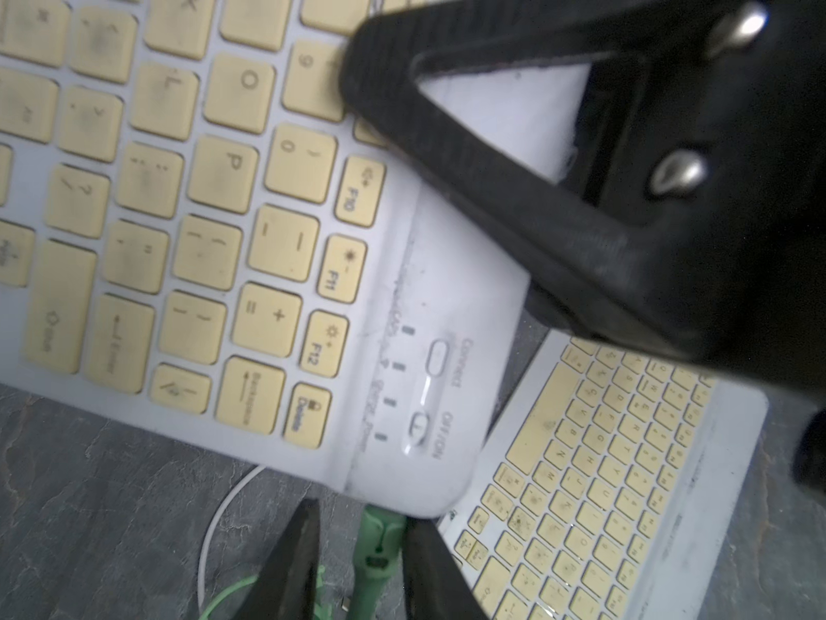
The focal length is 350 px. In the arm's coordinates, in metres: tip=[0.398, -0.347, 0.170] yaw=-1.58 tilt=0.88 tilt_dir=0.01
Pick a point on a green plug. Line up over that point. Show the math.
Green plug: pixel (376, 559)
Going straight down, the gripper lands at: (362, 509)
Gap right in the picture ≈ 0.004 m
Gap up in the picture ≈ -0.009 m
Picture right, in the arm's axes = (cos(yaw), sin(yaw)) = (cos(-1.58), sin(-1.58)) = (-0.009, -1.000)
Picture up, in the arm's axes = (-sin(yaw), cos(yaw)) = (1.000, -0.009)
Move = gap right · picture right + gap up · picture up = 0.004 · (-0.009, -1.000) + (-0.009) · (1.000, -0.009) = (-0.009, -0.004) m
Goal = tip + move = (0.398, -0.347) + (-0.009, -0.004) = (0.389, -0.351) m
Length of the move = √((-0.009)² + (-0.004)²) = 0.010 m
Lined up already (within 0.02 m)? 0.010 < 0.02, so yes
